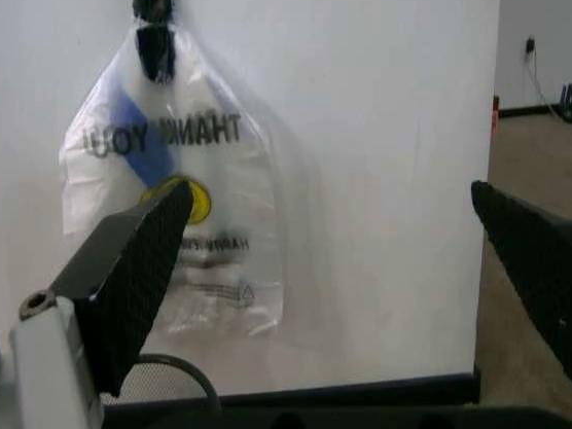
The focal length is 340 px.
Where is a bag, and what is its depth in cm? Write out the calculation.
Position in the image: (159, 120)
Opposite edges: (59, 155), (270, 144)
Span in pixels = sqrt((270 - 59)**2 + (155 - 144)**2) = 211 px
Physical span ~ 30.0 cm
Depth = focal length * physical span / span in pixels = 340 * 30.0 / 211 = 48.3 cm
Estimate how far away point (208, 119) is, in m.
0.487
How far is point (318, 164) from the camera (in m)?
0.533
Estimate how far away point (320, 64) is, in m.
0.501
